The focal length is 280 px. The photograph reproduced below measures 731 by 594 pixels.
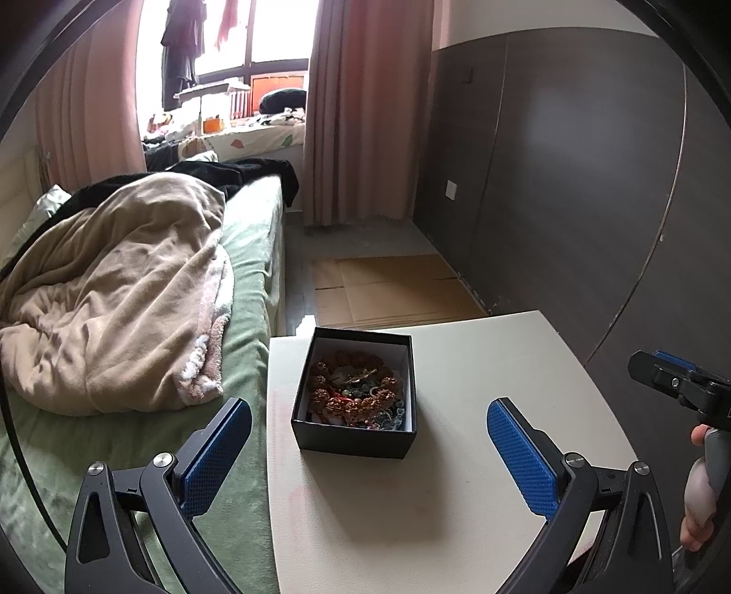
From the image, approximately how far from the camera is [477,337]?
38.3 cm

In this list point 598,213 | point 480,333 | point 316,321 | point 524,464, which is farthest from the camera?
point 316,321

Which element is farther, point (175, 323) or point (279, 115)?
point (279, 115)

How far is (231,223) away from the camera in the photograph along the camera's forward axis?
65.0cm

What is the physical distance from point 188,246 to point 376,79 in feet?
4.393

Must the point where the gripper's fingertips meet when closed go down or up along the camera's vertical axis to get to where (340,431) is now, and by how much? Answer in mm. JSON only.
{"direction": "down", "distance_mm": 57}

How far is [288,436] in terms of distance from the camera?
0.257 metres

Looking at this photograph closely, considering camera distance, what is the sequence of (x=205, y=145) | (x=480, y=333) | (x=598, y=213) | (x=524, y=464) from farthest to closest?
(x=205, y=145) → (x=598, y=213) → (x=480, y=333) → (x=524, y=464)

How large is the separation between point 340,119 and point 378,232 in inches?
28.11

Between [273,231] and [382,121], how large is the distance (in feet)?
3.445

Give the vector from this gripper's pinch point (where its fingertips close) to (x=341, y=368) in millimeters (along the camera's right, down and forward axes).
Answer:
(-29, 21, 170)

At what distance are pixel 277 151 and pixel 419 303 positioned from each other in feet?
3.794

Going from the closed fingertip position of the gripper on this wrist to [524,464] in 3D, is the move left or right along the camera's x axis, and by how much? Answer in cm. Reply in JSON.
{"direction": "right", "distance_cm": 5.3}

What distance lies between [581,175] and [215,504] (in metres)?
1.011

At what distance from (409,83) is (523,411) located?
5.219ft

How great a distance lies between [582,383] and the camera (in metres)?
0.315

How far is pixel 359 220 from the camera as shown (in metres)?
1.714

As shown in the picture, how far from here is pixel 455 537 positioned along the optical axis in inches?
7.34

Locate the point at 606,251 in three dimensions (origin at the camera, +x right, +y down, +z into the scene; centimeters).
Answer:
(63.0, -17.7, 52.9)

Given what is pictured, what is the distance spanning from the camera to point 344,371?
30.1 centimetres

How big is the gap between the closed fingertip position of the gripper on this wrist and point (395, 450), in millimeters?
138

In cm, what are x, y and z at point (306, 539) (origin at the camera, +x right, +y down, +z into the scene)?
(-5.2, 18.8, 18.1)

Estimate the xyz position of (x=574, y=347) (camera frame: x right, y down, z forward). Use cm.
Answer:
(62.0, 8.9, 67.8)

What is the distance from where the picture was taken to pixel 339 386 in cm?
28.4

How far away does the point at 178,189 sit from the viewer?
0.458 m

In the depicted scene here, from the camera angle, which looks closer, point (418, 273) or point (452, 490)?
point (452, 490)

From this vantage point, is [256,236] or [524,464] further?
[256,236]
